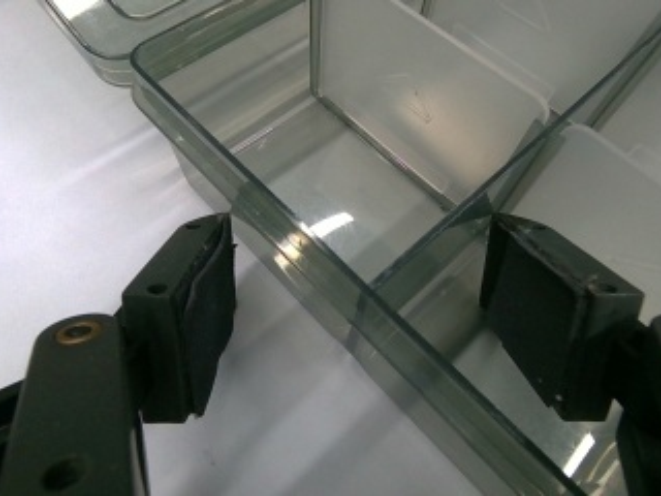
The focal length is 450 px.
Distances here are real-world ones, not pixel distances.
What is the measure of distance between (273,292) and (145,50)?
0.189 ft

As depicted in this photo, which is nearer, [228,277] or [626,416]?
[626,416]

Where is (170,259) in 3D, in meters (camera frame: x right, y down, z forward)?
(-0.026, 0.002, 0.072)

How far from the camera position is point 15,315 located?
0.338 ft

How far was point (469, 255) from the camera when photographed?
0.112 meters

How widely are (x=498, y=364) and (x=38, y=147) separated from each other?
0.439 feet

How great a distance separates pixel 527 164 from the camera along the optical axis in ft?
0.275

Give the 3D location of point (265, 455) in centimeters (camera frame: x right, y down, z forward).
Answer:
(-1.3, 4.3, 9.2)

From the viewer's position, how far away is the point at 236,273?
0.110 m

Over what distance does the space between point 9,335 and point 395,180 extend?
0.330 ft

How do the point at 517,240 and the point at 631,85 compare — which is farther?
the point at 631,85

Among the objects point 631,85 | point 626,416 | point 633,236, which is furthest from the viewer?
point 631,85

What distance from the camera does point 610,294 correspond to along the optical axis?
2.38 inches

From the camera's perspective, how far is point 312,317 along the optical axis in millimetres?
106

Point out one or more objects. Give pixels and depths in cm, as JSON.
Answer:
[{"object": "side wall", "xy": [308, 269], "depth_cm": 7.4}]

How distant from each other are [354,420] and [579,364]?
0.159 feet

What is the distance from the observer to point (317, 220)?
0.383 ft

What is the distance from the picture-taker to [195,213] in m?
0.117
